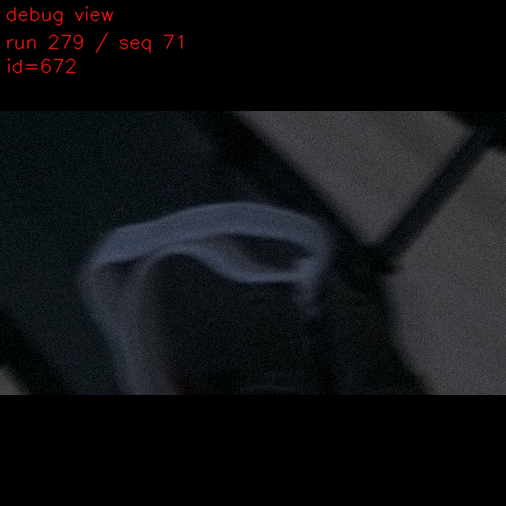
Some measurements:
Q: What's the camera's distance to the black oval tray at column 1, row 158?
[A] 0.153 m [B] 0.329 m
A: B
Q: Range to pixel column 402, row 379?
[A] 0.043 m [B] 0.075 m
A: B
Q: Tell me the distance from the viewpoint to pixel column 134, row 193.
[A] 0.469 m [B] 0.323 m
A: B
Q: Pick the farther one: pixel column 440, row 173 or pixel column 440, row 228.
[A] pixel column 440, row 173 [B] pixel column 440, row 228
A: B
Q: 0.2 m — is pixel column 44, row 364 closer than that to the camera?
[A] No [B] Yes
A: A
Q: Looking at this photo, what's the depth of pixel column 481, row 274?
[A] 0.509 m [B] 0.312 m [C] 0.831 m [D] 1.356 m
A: B
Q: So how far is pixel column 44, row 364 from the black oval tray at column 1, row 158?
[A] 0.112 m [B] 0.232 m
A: A
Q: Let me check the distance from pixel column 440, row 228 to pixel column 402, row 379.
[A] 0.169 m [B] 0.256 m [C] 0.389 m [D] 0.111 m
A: B
